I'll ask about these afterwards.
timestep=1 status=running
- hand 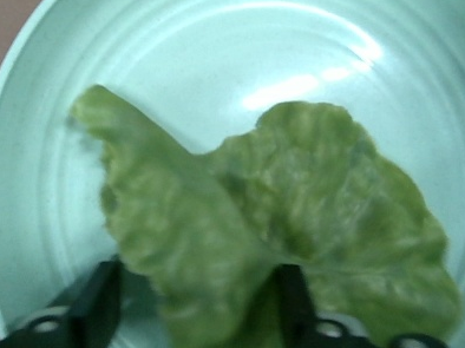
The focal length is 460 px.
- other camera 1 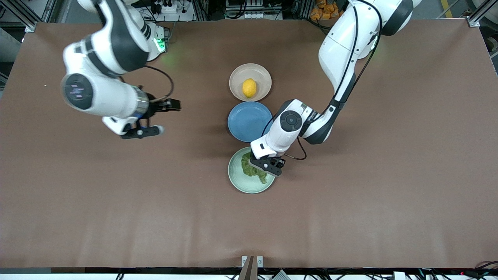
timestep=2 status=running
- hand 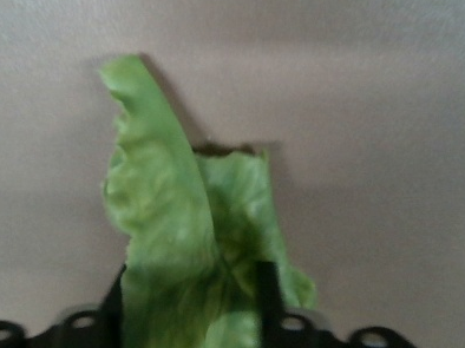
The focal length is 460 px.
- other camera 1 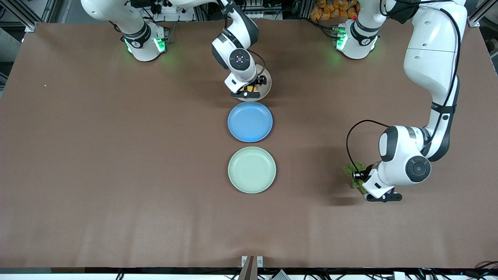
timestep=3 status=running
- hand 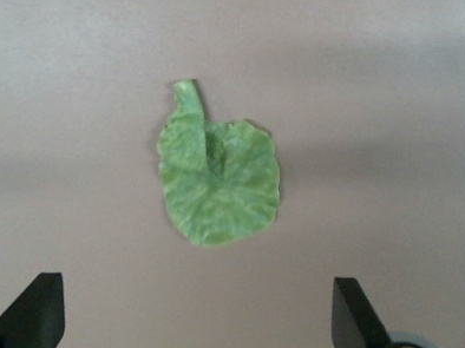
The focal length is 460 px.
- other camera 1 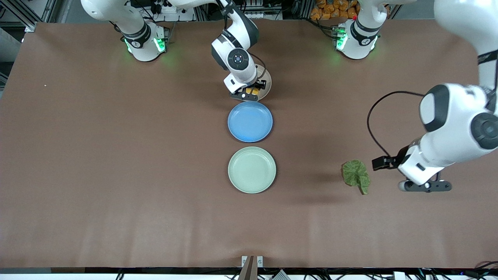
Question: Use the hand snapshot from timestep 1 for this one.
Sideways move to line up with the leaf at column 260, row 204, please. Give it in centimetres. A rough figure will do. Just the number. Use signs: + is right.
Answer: 2

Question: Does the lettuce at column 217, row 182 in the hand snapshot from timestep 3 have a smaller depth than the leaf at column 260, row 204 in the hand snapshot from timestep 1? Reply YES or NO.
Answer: NO

